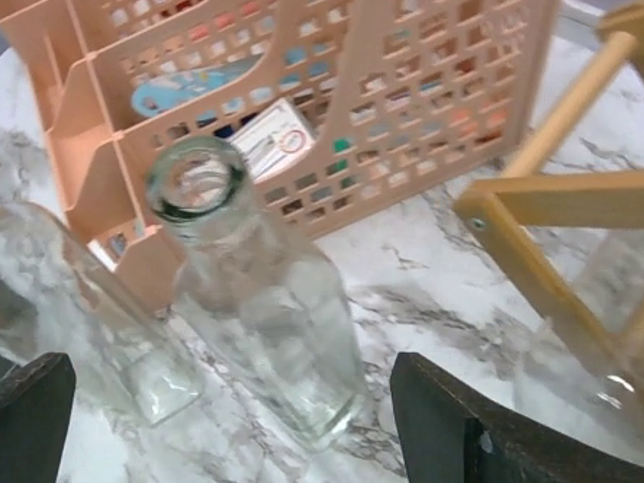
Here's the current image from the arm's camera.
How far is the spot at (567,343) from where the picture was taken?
295 mm
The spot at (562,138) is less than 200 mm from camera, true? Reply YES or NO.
NO
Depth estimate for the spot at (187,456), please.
390 mm
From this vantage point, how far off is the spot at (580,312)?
276 mm
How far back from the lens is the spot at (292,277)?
220 mm
